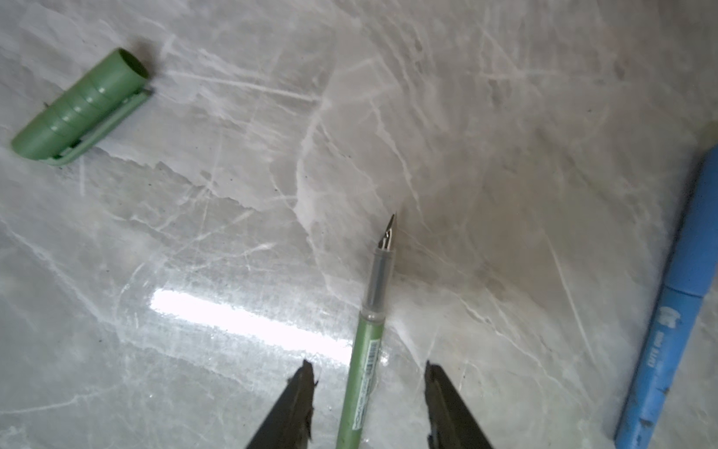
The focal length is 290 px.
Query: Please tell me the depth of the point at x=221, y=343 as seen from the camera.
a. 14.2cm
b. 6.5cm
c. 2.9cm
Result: a
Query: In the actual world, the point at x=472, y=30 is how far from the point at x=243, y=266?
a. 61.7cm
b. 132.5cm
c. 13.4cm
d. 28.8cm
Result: c
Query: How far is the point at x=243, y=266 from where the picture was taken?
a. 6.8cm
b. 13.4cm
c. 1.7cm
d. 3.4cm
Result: b
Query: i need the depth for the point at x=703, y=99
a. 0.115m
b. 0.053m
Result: a
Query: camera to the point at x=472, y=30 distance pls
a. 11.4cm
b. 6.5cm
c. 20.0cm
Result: a
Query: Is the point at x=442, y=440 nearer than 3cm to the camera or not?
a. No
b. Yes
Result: a
